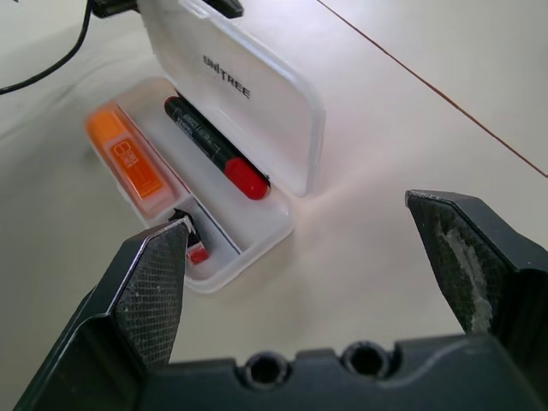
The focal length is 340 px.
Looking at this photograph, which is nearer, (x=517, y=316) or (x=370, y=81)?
(x=517, y=316)

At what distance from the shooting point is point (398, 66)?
1.085 ft

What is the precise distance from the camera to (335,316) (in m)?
0.206

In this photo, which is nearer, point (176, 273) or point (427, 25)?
point (176, 273)

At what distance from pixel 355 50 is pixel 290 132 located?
20.6cm

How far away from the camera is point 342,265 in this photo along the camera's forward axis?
0.222 metres

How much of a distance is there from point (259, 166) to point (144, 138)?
0.338 feet

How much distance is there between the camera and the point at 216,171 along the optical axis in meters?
0.264

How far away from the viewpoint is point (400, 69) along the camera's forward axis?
32.7 cm

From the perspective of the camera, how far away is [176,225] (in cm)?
9.8

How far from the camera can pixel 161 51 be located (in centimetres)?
27.6

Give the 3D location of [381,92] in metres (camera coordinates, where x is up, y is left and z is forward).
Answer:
(0.104, -0.104, 0.311)

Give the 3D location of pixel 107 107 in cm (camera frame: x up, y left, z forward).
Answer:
(8.5, 14.1, 29.2)

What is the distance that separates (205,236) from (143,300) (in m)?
0.165

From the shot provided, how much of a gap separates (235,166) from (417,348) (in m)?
0.207

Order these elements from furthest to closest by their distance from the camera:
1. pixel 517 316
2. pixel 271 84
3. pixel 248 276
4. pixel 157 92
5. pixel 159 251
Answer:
pixel 157 92 > pixel 248 276 > pixel 271 84 > pixel 159 251 > pixel 517 316

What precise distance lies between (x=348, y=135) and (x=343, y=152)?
2.0 cm

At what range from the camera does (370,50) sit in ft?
1.131

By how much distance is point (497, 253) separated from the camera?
0.063m

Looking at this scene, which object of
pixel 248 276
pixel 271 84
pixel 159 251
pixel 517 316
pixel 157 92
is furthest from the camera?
pixel 157 92

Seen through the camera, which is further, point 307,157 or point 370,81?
point 370,81

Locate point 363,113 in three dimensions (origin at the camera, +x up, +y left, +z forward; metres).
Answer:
(0.081, -0.083, 0.297)

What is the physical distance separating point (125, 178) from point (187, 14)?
0.121 meters
